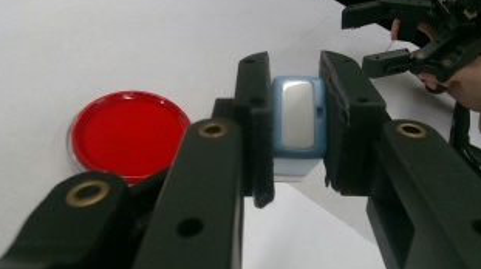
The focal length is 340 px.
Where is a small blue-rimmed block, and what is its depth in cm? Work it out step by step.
Pixel: (299, 91)
Edges: (299, 76), (299, 156)
Size in pixels = 156 - 76 = 80 px
Real size ≈ 2.5 cm
Distance from the camera = focal length * real size / size in pixels = 340 * 2.5 / 80 = 10.6 cm
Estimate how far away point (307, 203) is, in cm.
24.6
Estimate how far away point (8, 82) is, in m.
0.232
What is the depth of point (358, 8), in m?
0.337
